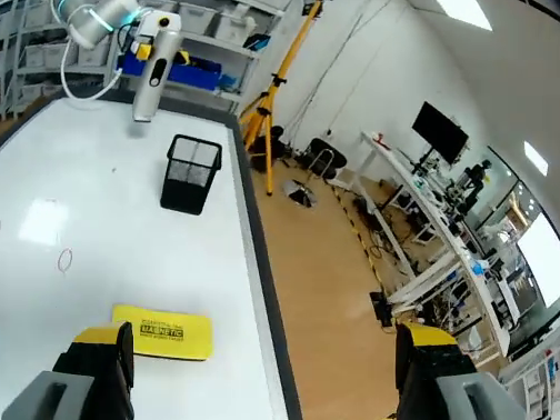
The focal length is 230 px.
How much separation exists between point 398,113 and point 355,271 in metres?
2.459

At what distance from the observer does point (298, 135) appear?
2.821 metres

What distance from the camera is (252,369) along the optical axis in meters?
0.229

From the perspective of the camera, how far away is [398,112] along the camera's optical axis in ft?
9.387

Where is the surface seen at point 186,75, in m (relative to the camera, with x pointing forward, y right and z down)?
(1.499, -0.704, -1.066)

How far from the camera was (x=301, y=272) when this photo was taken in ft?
4.900

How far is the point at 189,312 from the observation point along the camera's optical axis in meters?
0.246

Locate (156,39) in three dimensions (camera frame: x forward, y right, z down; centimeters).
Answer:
(28.1, -20.4, -30.0)

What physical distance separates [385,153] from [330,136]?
1056 millimetres

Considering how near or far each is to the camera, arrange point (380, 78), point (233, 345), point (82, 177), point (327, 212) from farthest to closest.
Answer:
1. point (380, 78)
2. point (327, 212)
3. point (82, 177)
4. point (233, 345)

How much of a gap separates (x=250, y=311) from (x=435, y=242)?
414.8 centimetres

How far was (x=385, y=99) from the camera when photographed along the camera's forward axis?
2687 millimetres

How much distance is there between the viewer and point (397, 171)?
5.924 feet

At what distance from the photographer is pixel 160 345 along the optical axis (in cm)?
18.0

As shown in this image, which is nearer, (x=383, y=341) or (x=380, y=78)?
(x=383, y=341)

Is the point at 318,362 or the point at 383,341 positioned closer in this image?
the point at 318,362

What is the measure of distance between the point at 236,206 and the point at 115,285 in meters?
0.256

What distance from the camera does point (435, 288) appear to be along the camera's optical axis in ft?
7.007

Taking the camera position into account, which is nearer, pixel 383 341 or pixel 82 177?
pixel 82 177

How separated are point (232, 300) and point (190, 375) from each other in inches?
4.57

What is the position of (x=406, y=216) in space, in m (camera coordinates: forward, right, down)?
(3.431, 2.060, 0.071)

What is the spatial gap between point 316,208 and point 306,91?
53.92 inches

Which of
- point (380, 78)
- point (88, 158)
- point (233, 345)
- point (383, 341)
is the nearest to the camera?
point (233, 345)
